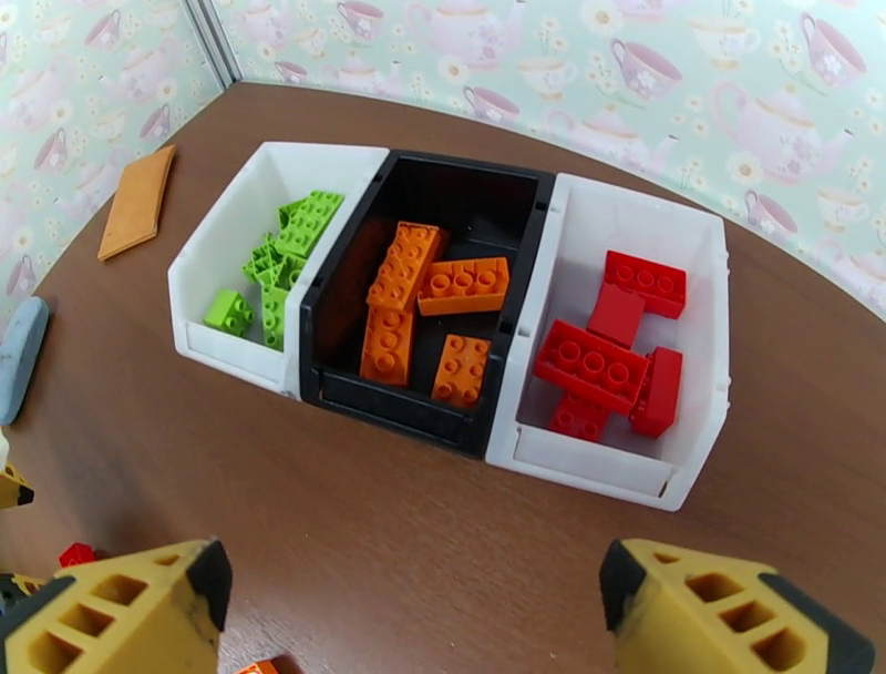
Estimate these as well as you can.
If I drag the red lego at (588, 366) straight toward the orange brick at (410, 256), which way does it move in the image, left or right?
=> Left.
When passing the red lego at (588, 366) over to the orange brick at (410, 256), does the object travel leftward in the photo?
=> Yes.
